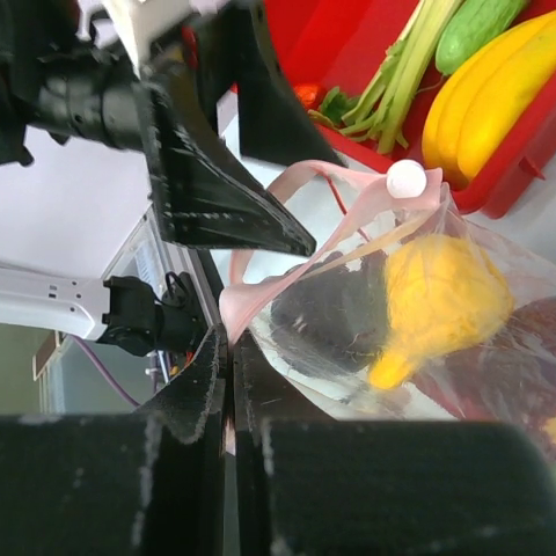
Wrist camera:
1. Give me the depth of the small white bead at <407, 178>.
(A) 12 centimeters (B) 8 centimeters (C) 19 centimeters
C
2. How much distance separates the camera from the green vegetable at <478, 22>?
(A) 8 centimeters (B) 23 centimeters (C) 14 centimeters (D) 38 centimeters
D
